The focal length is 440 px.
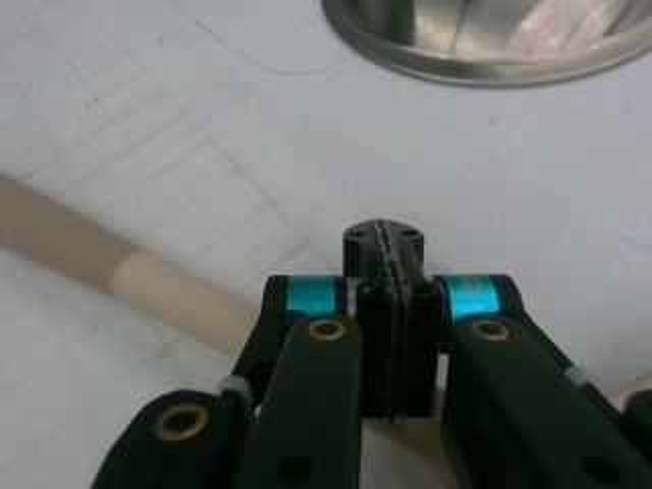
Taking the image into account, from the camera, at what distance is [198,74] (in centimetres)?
17.5

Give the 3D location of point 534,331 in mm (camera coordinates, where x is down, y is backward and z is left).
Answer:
(15, -74, -35)

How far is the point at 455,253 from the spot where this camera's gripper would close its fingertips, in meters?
0.023

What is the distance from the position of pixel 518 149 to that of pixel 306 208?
65 mm

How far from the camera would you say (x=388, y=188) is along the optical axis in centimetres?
13.0

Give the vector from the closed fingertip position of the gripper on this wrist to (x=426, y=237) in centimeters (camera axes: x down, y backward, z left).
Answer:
(-0.8, -0.7, -1.6)

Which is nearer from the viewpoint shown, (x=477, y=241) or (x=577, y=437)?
(x=577, y=437)

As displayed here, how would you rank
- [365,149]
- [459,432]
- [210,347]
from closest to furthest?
[459,432] → [210,347] → [365,149]

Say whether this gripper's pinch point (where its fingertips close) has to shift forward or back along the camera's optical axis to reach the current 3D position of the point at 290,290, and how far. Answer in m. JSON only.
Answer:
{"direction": "back", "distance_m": 0.030}

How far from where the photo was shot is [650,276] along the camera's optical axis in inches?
4.05

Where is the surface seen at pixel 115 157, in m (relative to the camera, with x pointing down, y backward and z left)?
(-0.031, -0.157, 0.074)

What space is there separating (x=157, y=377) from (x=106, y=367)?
15 millimetres

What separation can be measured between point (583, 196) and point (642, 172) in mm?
18

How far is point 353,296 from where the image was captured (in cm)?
8.1

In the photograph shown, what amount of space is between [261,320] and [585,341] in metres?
0.073

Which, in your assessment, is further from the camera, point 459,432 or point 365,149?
point 365,149

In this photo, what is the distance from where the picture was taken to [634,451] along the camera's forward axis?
0.046m

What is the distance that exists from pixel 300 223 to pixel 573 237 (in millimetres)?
73

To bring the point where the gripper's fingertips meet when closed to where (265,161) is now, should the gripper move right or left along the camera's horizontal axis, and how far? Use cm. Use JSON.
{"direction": "left", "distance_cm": 3.0}

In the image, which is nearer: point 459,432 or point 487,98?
point 459,432

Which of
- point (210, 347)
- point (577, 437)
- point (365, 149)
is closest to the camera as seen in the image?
point (577, 437)

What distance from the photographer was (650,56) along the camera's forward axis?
139mm

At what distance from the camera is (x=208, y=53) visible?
181 mm

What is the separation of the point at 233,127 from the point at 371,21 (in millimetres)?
67

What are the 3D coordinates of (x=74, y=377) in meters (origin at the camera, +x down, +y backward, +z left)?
(0.034, -0.115, 0.065)

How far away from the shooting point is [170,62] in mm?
183

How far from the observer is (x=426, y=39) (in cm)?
15.4
